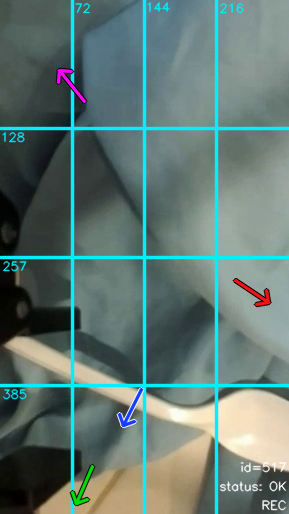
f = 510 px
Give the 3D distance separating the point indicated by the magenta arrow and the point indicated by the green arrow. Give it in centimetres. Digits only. 19.2
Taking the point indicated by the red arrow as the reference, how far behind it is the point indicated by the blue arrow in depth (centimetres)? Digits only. 4.9
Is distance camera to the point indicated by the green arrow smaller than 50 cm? yes
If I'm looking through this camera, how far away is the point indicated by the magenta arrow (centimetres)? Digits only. 14.1
